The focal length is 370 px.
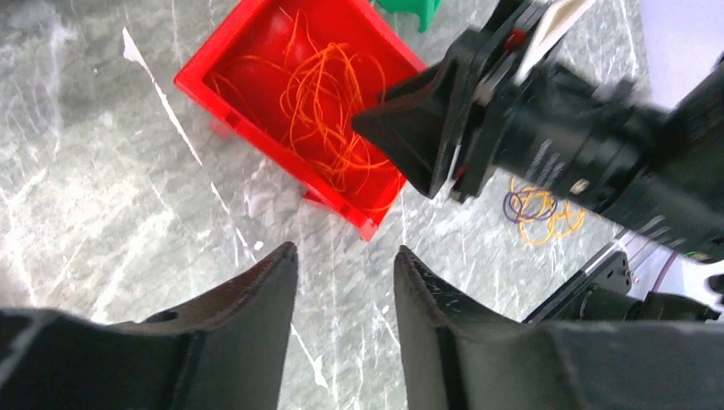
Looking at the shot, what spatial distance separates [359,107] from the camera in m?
0.32

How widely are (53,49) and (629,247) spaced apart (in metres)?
0.70

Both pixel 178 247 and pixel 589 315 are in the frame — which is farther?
pixel 589 315

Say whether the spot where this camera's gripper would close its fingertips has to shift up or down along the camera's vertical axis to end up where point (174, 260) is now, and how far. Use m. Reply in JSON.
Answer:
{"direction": "down", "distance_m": 0.022}

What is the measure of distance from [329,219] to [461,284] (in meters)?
0.18

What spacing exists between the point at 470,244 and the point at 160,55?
33.3cm

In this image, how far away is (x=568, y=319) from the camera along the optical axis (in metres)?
0.49

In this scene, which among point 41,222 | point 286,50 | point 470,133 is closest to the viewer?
point 470,133

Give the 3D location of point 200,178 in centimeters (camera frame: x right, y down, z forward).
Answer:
(-12.0, -2.1, 27.4)

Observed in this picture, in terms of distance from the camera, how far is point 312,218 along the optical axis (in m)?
0.32

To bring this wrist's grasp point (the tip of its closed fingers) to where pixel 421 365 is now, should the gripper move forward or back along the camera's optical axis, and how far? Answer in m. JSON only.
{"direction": "back", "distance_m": 0.066}

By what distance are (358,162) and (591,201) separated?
0.19 metres

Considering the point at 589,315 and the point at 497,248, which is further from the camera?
the point at 589,315

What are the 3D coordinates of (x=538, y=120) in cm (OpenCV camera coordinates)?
(8.2, -4.0, 16.9)

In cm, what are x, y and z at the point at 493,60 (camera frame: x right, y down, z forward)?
(5.7, -6.3, 15.6)

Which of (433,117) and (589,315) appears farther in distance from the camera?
(589,315)

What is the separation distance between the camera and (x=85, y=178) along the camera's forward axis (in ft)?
0.79

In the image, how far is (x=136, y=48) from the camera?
0.808 feet

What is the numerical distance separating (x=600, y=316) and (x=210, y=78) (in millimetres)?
519

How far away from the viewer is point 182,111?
0.26 metres

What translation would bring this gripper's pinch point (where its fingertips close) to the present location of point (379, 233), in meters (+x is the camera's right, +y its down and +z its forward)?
(0.024, 0.007, 0.201)

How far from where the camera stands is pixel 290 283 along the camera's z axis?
135 mm

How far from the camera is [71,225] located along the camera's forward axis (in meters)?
0.24

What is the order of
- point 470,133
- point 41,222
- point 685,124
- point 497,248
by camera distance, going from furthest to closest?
point 497,248, point 41,222, point 470,133, point 685,124

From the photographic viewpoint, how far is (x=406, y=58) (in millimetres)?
252

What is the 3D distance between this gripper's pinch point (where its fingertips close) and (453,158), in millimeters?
95

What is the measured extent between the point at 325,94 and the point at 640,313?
44.8cm
